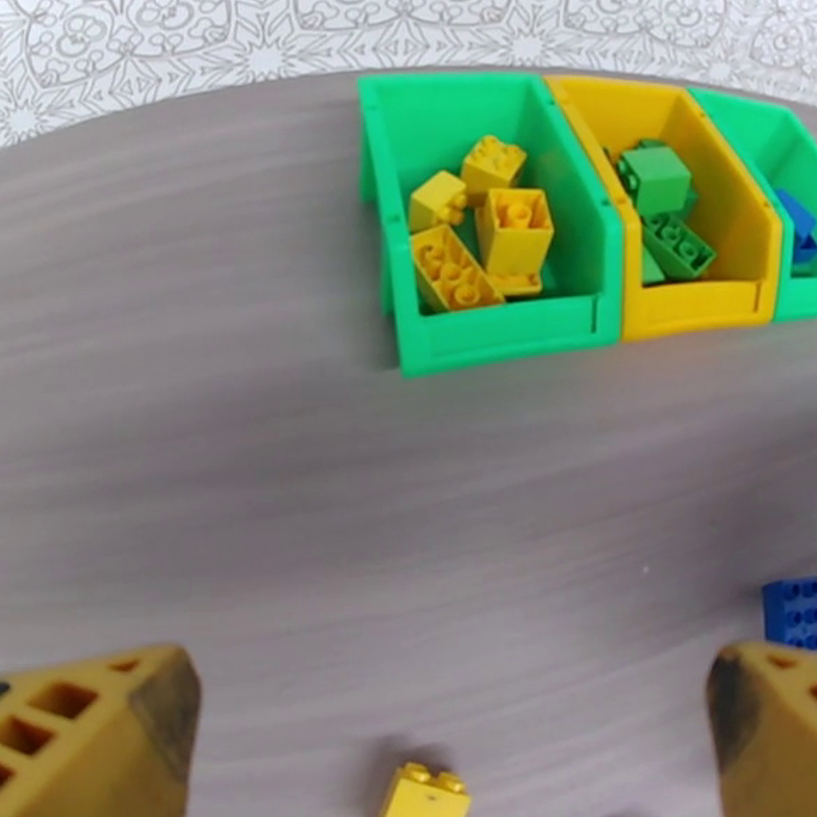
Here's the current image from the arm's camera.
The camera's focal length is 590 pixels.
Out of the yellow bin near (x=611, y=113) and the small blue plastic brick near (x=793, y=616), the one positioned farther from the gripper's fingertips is the yellow bin.
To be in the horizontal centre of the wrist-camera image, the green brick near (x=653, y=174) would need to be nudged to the left.
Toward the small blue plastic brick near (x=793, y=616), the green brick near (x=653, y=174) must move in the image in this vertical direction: down.
